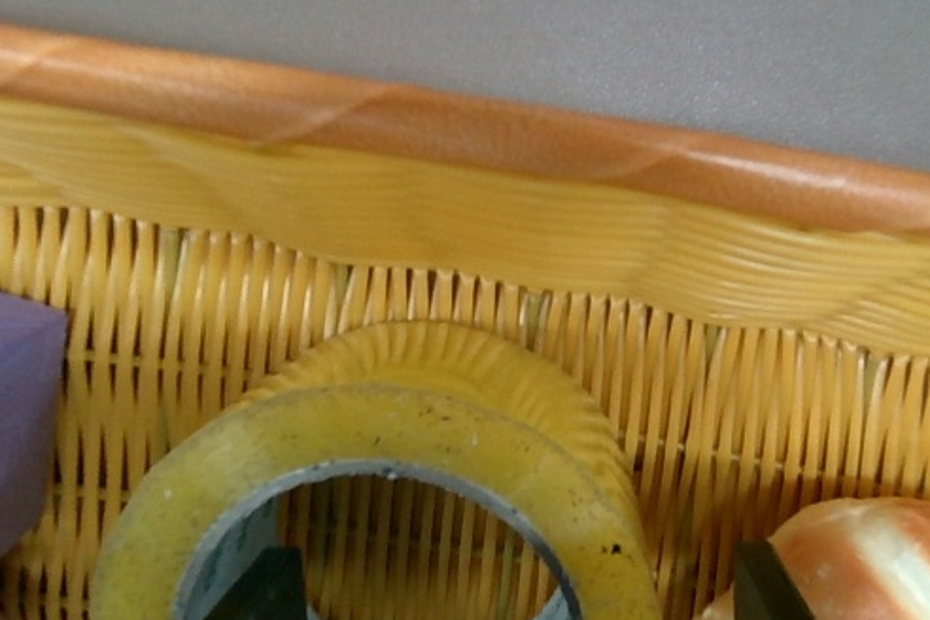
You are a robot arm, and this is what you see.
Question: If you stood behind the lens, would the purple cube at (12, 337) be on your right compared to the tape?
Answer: no

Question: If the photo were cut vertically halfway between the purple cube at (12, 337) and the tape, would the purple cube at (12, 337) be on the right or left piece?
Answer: left

